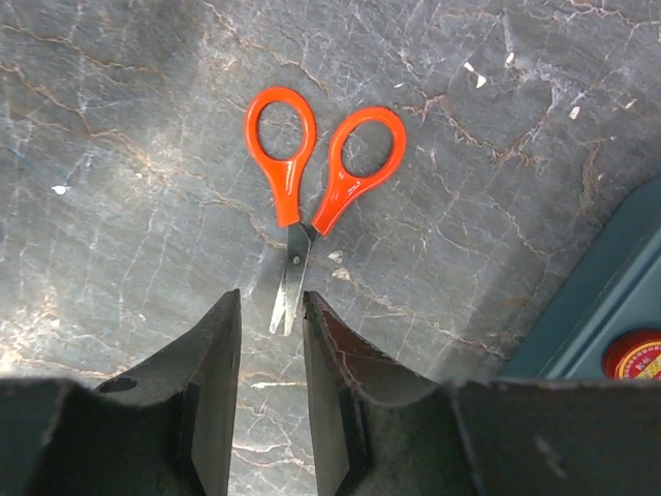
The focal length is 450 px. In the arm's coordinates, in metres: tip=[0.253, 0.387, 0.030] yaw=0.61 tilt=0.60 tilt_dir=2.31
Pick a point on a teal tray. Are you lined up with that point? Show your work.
Teal tray: at (656, 240)
Spot straight below the gripper: (276, 277)
Error right in the image ~ 0.110 m
Error up in the image ~ 0.026 m
Image right, in the arm's axes = (cos(yaw), sin(yaw)) = (cos(0.61), sin(0.61)) = (0.820, 0.573)
Image up, in the arm's axes = (-sin(yaw), cos(yaw)) = (-0.573, 0.820)
Move = error right * image right + error up * image up = 0.110 * (0.820, 0.573) + 0.026 * (-0.573, 0.820) = (0.075, 0.084) m
Goal = tip + move = (0.253, 0.387) + (0.075, 0.084) = (0.328, 0.471) m
Length of the move = sqrt(0.075**2 + 0.084**2) = 0.113 m
Lined up (within 0.02 m)? 0.113 >= 0.02, so no
